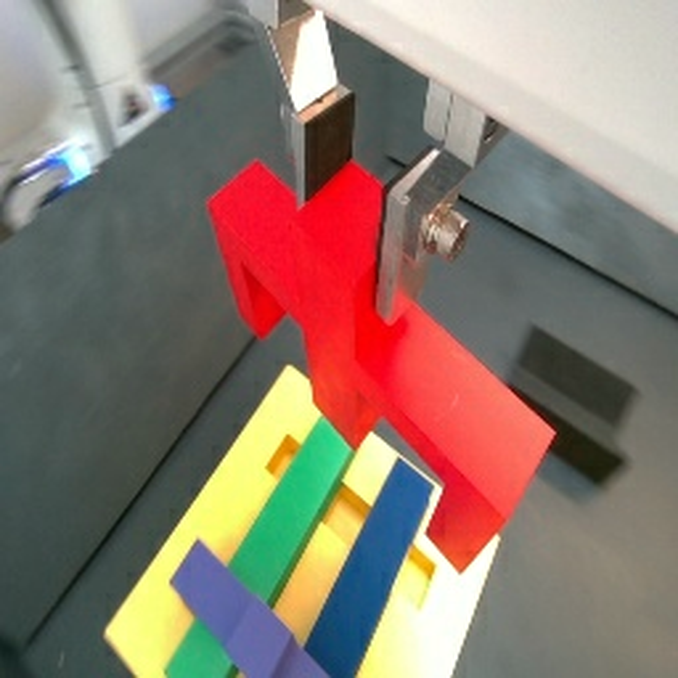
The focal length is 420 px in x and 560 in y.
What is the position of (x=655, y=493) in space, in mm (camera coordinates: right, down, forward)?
(335, 118, 424)

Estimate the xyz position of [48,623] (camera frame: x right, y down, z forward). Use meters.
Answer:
(-0.253, 0.189, 0.368)

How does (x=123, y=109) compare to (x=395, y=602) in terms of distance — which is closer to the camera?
(x=395, y=602)

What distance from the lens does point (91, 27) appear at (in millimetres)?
468

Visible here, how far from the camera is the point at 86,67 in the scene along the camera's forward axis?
18.79 inches

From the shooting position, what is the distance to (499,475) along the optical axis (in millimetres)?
141

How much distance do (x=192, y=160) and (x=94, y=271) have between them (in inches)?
5.52

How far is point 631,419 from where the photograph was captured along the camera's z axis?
1.517 feet

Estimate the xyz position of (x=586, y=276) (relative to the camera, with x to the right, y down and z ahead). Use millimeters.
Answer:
(349, -67, 561)

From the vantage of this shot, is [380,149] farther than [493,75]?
Yes

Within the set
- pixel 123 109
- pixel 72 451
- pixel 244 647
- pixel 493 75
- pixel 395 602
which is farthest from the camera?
pixel 123 109

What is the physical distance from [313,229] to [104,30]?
489mm

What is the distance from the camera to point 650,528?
408mm

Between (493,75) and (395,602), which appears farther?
(395,602)

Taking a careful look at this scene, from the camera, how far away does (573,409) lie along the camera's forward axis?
463 millimetres

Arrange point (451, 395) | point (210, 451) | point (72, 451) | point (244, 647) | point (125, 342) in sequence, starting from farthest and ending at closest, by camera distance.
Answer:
point (210, 451) → point (125, 342) → point (72, 451) → point (244, 647) → point (451, 395)

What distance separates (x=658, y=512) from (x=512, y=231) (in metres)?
0.318

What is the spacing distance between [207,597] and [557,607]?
309 mm

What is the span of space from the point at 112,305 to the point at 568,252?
0.571 meters

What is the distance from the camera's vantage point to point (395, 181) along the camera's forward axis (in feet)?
0.392

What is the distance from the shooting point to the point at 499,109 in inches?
2.71

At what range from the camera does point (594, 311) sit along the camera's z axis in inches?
21.02

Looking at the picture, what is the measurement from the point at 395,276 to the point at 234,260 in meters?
0.112
